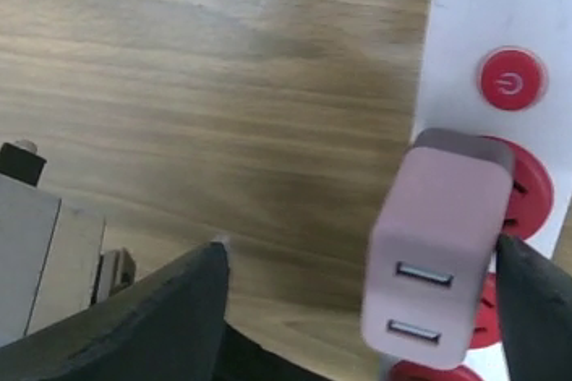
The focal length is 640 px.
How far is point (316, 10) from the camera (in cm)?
19.3
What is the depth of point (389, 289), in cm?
14.9
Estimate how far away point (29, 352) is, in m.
0.09
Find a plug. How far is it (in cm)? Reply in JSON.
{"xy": [438, 250], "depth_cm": 14.0}
